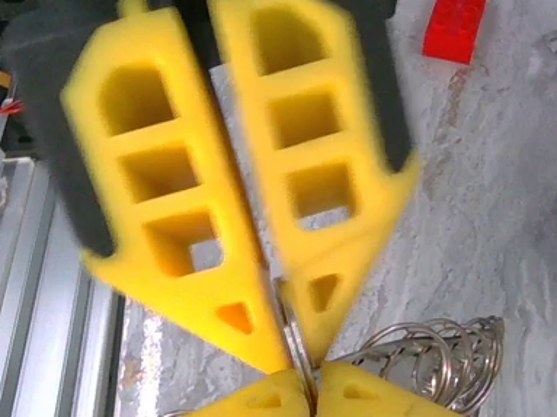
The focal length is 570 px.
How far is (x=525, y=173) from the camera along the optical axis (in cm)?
31.3

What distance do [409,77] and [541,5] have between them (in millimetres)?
117

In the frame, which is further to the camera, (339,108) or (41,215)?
(41,215)

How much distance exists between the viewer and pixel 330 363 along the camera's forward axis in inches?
3.63

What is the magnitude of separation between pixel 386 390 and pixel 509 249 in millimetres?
234

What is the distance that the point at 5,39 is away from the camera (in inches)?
3.40

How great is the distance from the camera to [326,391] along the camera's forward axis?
8.2cm

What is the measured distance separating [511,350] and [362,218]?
0.210 metres

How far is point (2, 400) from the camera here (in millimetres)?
281

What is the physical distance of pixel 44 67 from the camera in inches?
3.39

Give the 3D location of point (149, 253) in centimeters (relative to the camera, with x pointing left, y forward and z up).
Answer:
(2.0, 8.9, -0.7)

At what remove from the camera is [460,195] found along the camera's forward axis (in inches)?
12.22

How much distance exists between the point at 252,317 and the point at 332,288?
0.014 meters

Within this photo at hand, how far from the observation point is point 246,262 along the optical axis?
0.295 ft

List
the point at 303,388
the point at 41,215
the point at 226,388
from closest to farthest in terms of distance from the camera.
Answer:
the point at 303,388
the point at 226,388
the point at 41,215

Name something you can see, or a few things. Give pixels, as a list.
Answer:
- keyring (294, 342)

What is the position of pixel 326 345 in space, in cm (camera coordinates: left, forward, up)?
(-0.8, 9.4, -2.2)

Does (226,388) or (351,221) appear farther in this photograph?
(226,388)
